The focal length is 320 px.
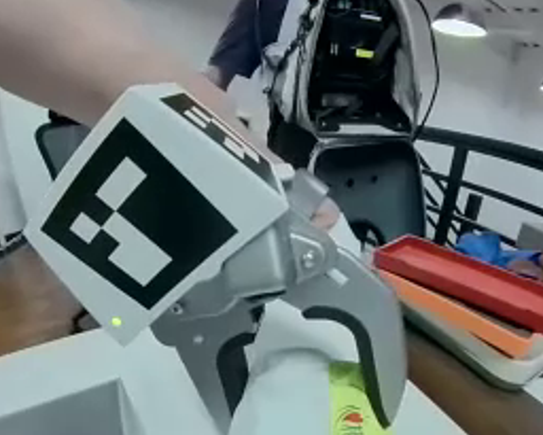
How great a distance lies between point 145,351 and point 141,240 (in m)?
0.23

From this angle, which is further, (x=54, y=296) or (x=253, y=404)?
(x=54, y=296)

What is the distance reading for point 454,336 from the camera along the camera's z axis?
0.906ft

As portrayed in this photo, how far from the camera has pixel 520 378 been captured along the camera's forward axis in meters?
0.22

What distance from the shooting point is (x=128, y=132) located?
0.09 metres

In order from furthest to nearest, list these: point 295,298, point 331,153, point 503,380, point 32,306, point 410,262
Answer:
1. point 32,306
2. point 331,153
3. point 410,262
4. point 503,380
5. point 295,298

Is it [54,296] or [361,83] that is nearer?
[361,83]

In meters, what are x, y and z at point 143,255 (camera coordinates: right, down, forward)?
(-0.042, 0.011, 0.105)

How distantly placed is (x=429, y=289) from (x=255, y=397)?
0.786ft

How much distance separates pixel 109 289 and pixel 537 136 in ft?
18.35

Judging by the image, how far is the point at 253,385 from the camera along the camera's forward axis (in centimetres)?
15.3

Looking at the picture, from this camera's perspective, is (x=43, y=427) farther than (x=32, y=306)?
No

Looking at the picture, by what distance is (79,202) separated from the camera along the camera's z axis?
0.10 metres

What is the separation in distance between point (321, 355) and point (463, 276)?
0.24 meters

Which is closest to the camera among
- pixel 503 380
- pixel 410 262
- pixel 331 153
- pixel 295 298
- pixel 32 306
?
pixel 295 298

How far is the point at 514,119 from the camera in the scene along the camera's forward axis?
164.56 inches

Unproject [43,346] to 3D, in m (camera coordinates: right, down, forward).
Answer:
(-0.248, 0.117, 0.289)

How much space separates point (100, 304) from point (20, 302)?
242.5cm

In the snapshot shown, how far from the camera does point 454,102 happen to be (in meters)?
3.95

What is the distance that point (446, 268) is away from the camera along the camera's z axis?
13.50 inches

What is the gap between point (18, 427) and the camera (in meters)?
0.14

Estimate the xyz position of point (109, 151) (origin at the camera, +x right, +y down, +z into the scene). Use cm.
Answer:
(-4.6, -2.1, 9.4)

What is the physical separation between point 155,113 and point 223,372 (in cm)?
12.2
